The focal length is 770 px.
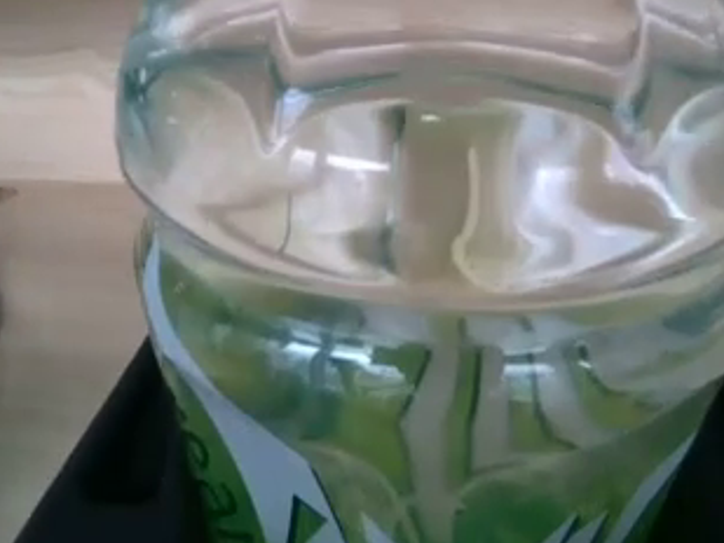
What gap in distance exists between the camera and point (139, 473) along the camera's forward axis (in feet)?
0.28

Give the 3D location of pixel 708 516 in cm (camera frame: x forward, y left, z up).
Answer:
(8.0, -3.7, -2.6)

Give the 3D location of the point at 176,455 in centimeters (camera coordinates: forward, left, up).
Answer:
(8.6, 2.1, -2.1)

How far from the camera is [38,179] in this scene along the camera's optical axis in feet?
2.10

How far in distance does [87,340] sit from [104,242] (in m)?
0.14

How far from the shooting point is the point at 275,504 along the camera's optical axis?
8.0 cm

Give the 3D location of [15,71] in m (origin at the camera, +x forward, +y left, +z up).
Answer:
(0.601, 0.270, 0.156)

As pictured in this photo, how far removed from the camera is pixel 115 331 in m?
0.42

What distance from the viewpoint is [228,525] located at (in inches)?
3.40

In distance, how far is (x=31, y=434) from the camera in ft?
1.14

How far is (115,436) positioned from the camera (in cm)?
8.9

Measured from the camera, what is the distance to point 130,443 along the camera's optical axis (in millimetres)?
89

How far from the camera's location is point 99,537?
75mm
